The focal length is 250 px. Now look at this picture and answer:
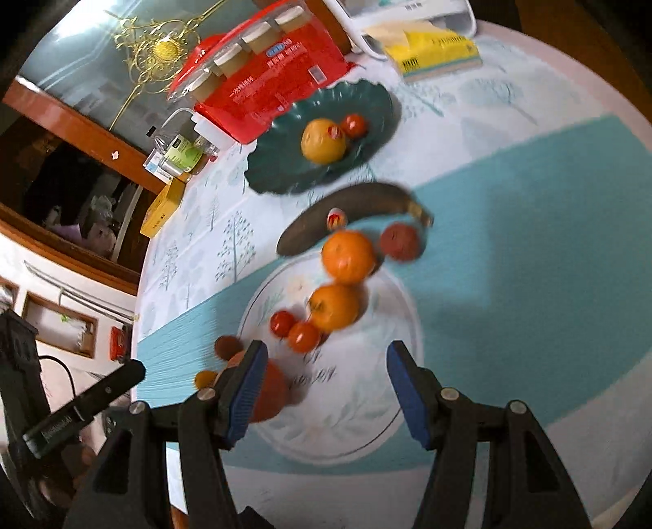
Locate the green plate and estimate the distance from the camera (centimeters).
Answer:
[277,175], 32.5 centimeters

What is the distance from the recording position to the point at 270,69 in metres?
0.315

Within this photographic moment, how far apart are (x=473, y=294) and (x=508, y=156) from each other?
14.7 cm

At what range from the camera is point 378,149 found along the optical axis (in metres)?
0.257

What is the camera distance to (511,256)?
15.2cm

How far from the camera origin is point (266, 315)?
10.22 inches

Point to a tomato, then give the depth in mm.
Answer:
[353,124], 254 mm

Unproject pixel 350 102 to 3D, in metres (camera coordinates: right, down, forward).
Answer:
(0.036, -0.272, 0.309)

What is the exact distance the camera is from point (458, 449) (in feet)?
0.162

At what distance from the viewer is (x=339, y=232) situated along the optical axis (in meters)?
0.202

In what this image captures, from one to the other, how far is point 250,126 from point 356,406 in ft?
1.636

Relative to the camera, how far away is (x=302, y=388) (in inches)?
8.21

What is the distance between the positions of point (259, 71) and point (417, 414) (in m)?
0.499

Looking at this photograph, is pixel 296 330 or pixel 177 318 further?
pixel 177 318

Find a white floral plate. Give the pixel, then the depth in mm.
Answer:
[351,391], 186 mm

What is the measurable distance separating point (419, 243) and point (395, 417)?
13.4cm

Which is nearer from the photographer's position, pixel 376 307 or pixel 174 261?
pixel 376 307

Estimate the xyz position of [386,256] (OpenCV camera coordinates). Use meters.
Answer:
(0.051, -0.020, 0.210)

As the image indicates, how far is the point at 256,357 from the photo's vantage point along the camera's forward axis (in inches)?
4.03

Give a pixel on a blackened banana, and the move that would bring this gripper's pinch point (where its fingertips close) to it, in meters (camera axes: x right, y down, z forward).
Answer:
[351, 208], offset (0.021, -0.101, 0.087)

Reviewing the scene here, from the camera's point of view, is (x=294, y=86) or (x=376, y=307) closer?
(x=376, y=307)
